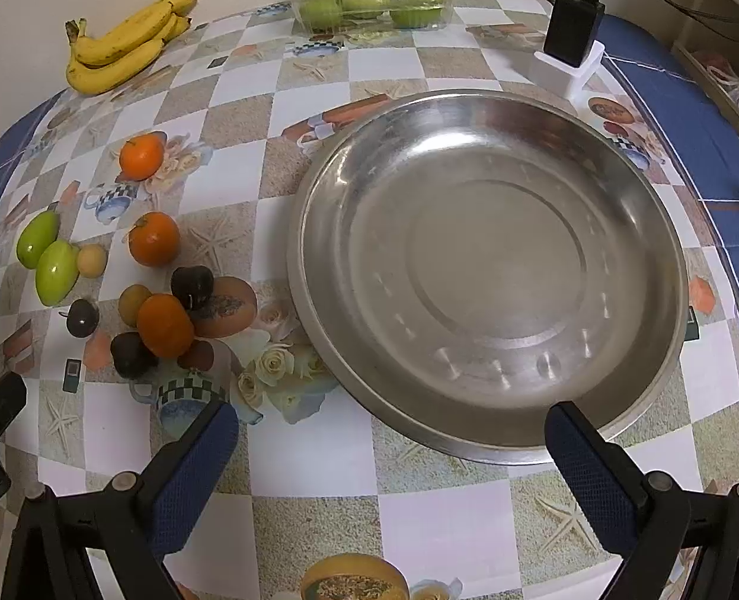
### closer to camera: the spot at (271, 164) or the spot at (569, 238)?
the spot at (569, 238)

### Let me know the depth of the spot at (322, 190). (in mm)
196 mm

### Who's farther from the camera here, the spot at (332, 28) or the spot at (340, 247)?
the spot at (332, 28)

### Which sits closer to the camera, the spot at (362, 120) or the spot at (422, 582), in this frame?
the spot at (422, 582)

### How distant is the spot at (569, 238) from the spot at (271, 164) in mm?
210 mm

### How far are the spot at (322, 190) and the spot at (422, 582) from each other in mm?
213 mm

